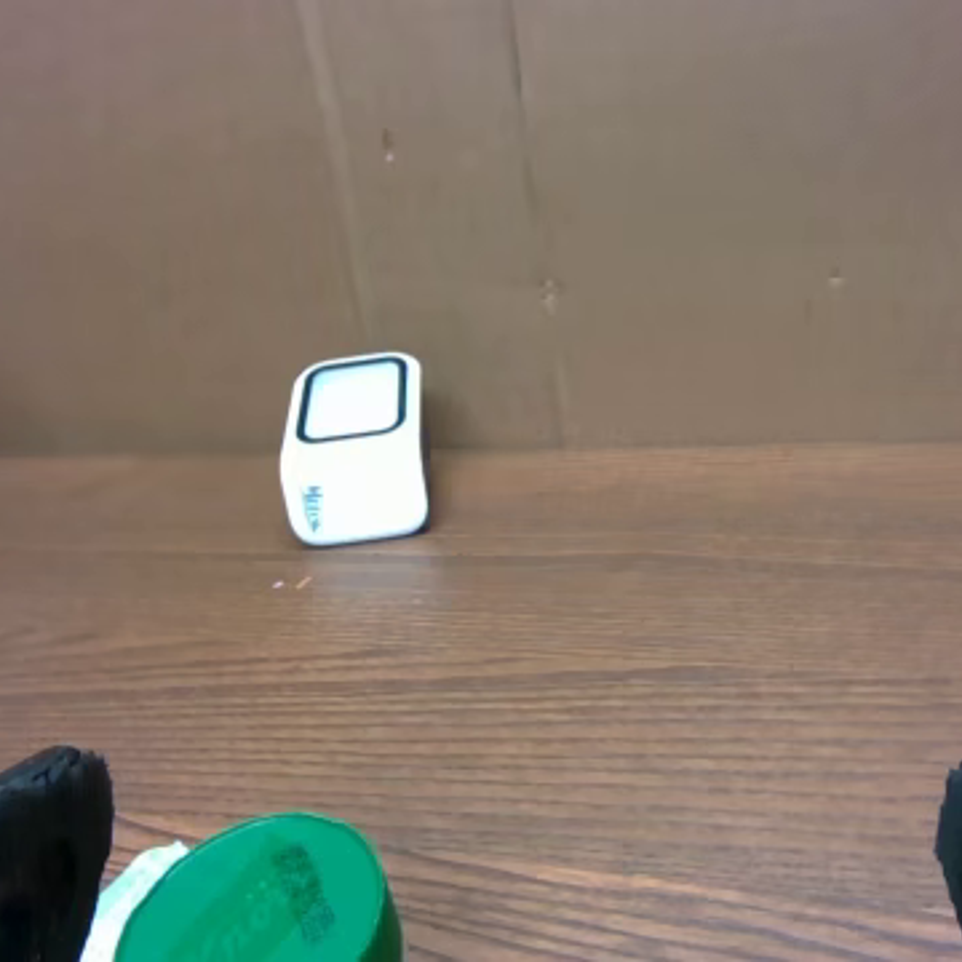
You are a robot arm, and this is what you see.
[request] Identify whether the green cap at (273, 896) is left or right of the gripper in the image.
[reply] Left.
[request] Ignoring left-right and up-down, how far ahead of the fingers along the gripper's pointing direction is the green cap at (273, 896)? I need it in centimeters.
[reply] Approx. 8.0 centimeters.
